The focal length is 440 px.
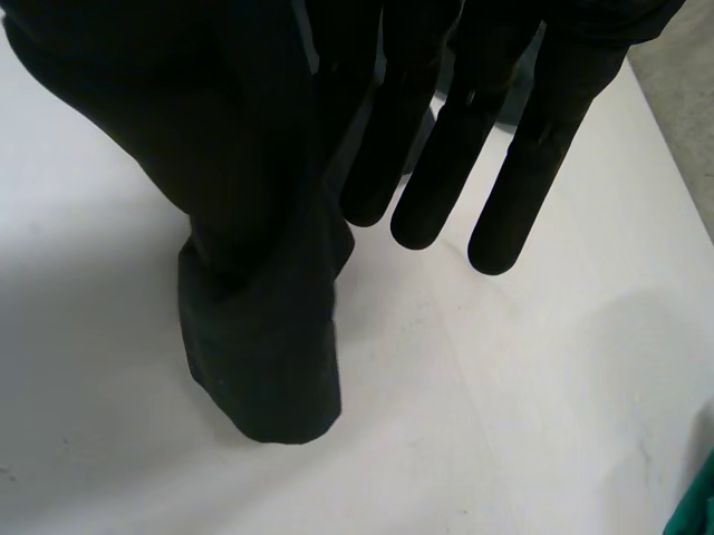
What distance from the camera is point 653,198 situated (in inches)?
18.70

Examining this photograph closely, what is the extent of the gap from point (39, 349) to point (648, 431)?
0.40 m

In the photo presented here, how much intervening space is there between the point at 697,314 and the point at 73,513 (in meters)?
0.55

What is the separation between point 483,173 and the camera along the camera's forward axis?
305 millimetres

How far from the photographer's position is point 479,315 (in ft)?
0.86

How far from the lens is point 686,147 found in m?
0.58

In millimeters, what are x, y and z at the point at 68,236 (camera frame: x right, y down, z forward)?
(-101, -10, 155)

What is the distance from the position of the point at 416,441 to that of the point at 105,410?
0.450 ft

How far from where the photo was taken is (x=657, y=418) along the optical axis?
13.86 inches

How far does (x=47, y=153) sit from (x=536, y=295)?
0.28 metres

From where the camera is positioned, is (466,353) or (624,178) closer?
(466,353)

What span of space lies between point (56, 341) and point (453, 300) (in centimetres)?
19.1

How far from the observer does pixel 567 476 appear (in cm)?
27.1

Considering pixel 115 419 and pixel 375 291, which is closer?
pixel 115 419

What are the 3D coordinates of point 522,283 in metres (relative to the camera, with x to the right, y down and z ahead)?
(0.114, 0.013, 0.295)

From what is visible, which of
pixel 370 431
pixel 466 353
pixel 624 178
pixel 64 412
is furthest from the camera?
pixel 624 178

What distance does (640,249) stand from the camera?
0.42m

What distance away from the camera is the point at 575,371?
0.30 meters

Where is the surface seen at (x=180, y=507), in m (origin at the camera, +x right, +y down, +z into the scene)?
(-0.059, 0.084, 0.150)

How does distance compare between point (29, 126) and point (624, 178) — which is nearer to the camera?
point (29, 126)

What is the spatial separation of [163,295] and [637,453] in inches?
13.73

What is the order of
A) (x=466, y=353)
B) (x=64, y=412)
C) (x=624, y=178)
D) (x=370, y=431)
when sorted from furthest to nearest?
1. (x=624, y=178)
2. (x=466, y=353)
3. (x=370, y=431)
4. (x=64, y=412)

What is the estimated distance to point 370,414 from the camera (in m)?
0.20
